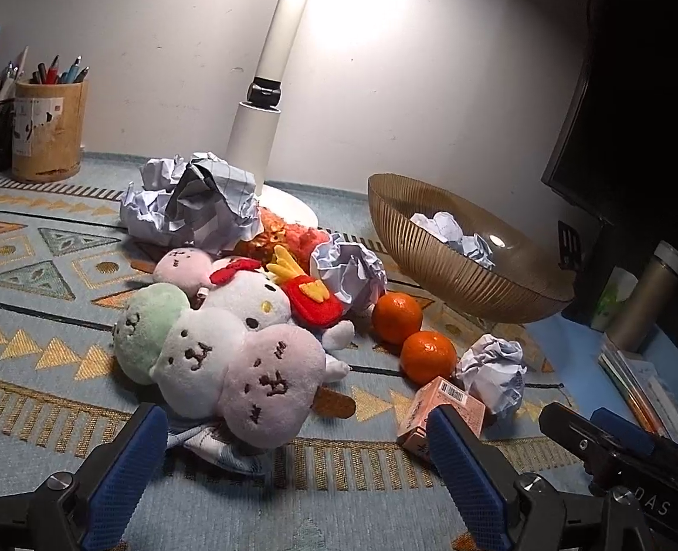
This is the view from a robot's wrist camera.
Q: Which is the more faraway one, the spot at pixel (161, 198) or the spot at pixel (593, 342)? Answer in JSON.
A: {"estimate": "spot at pixel (593, 342)"}
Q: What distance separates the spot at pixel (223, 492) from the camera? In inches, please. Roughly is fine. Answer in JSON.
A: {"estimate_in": 5}
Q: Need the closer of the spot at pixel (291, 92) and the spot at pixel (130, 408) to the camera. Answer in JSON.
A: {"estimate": "spot at pixel (130, 408)"}
